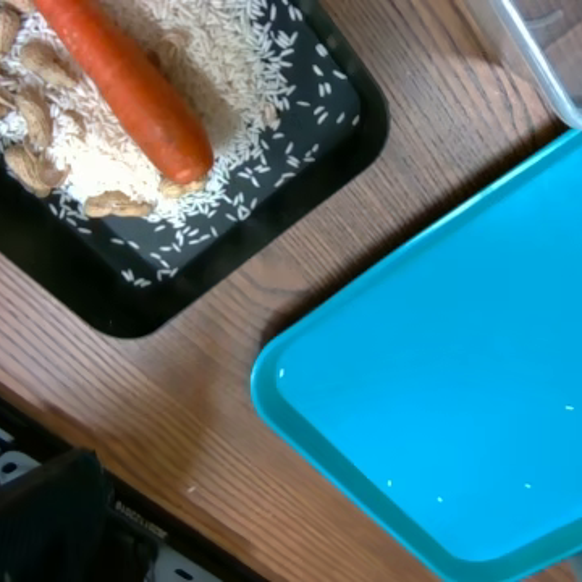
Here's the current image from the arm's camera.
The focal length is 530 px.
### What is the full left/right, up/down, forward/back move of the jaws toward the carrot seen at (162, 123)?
Move 8.4 centimeters to the left, 3.8 centimeters up and 16.6 centimeters forward.

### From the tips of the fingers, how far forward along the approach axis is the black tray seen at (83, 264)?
Around 19.1 centimeters to go.

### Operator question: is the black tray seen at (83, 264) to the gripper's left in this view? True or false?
True

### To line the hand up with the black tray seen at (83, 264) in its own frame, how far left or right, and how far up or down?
The alignment correction needed for the black tray seen at (83, 264) in the gripper's own frame is 14.8 centimeters to the left and 3.9 centimeters down.

